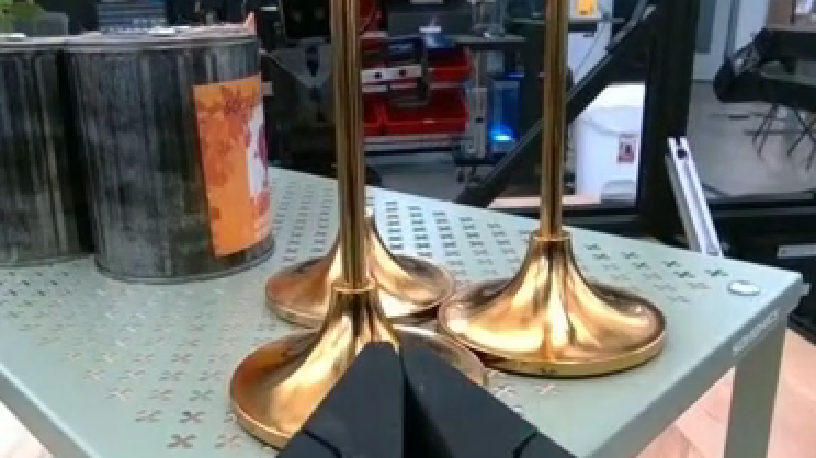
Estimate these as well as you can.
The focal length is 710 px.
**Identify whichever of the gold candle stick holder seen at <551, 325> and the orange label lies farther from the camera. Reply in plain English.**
Of the gold candle stick holder seen at <551, 325> and the orange label, the one farther from the camera is the orange label.

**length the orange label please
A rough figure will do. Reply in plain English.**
At full length, the orange label measures close to 6 cm.

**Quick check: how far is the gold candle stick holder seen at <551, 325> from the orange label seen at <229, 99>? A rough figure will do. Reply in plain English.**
The Euclidean distance from the gold candle stick holder seen at <551, 325> to the orange label seen at <229, 99> measures 14 cm.

